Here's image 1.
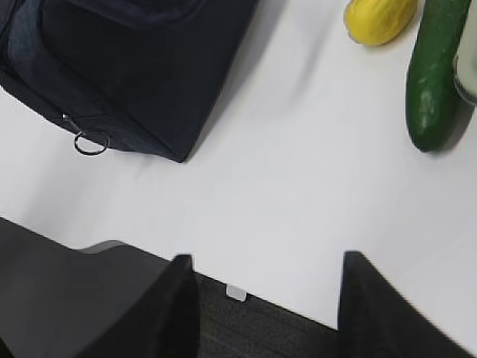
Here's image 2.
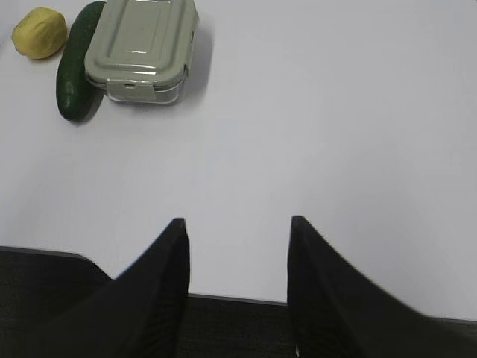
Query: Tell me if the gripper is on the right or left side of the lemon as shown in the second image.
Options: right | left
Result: right
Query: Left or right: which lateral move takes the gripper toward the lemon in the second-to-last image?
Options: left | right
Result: right
